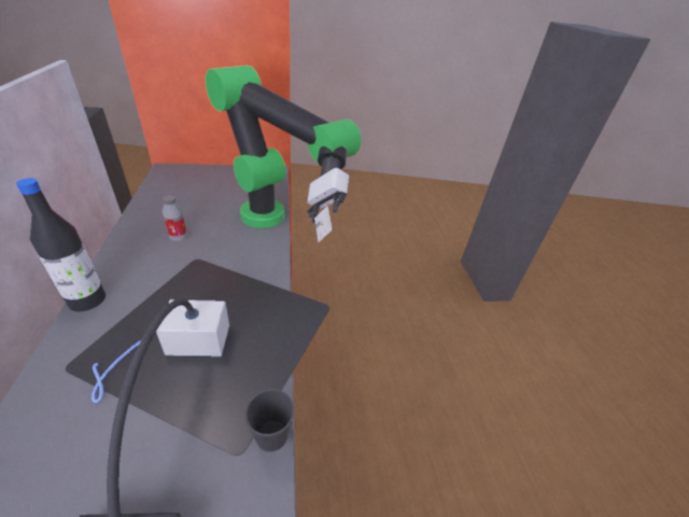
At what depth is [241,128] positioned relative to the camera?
38.79 inches

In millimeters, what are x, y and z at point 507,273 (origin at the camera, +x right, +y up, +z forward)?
(957, -85, 2107)

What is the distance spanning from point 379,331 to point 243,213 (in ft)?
3.790

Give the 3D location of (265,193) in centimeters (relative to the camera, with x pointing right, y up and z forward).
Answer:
(-23.6, 19.4, 107.0)

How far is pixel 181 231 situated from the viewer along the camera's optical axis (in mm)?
1020

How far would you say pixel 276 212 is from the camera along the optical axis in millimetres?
1126

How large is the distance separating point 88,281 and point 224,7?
35.91 inches

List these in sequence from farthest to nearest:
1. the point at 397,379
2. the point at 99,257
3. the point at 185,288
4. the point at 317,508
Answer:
the point at 397,379, the point at 317,508, the point at 99,257, the point at 185,288

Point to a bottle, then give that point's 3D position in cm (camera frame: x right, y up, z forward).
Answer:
[61, 251], at (-55.8, 1.4, 70.9)

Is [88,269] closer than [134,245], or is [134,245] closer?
[88,269]

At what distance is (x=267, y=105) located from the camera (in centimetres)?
95.8

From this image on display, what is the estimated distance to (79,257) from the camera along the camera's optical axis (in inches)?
29.27

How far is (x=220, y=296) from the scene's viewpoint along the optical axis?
34.40 inches

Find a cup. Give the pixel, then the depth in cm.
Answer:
(269, 418), 64.3 cm

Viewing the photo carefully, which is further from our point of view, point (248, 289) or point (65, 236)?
point (248, 289)

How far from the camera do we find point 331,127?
0.959 meters

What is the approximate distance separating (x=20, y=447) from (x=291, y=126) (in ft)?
2.822

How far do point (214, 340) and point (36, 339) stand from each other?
67.5 centimetres

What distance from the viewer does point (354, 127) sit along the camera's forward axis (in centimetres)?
99.8
